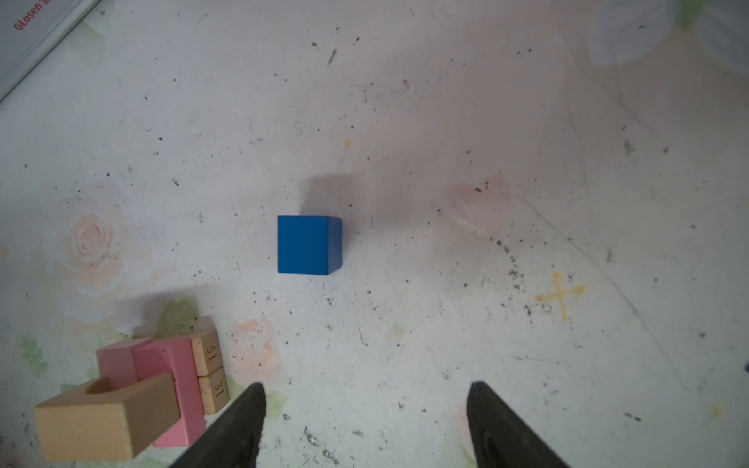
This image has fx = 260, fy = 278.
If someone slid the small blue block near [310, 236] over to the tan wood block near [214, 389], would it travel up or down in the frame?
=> down
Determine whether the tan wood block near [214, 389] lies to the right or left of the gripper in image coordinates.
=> left
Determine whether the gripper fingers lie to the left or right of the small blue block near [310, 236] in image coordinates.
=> right
